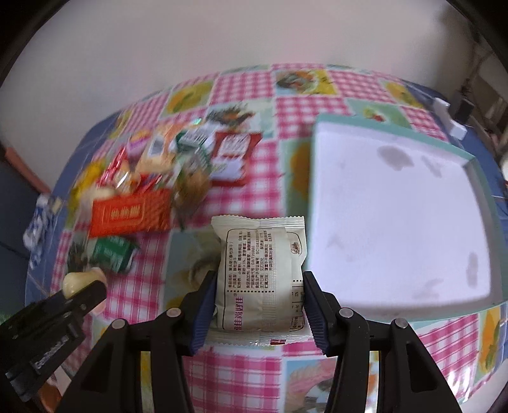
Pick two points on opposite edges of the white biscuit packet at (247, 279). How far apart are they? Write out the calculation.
Actual span ~ 4.8 cm
Edge pixels: (217, 279), (302, 281)
Span in pixels = sqrt((302 - 217)**2 + (281 - 279)**2) = 85 px
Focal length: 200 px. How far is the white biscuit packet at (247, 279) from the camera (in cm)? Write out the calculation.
Depth = focal length * actual span / span in pixels = 200 * 4.8 / 85 = 11.3 cm
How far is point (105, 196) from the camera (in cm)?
22.6
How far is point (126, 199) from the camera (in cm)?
22.2
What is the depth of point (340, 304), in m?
0.155
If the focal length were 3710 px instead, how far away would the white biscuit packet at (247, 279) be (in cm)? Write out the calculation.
Depth = focal length * actual span / span in pixels = 3710 * 4.8 / 85 = 209.5 cm
